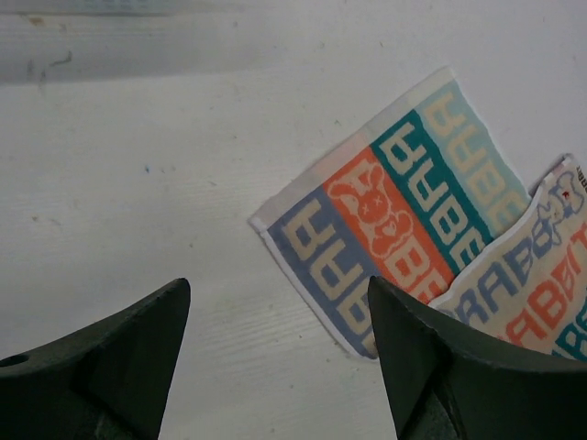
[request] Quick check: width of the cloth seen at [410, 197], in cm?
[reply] 17 cm.
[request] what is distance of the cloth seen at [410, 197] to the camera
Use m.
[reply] 0.33 m.
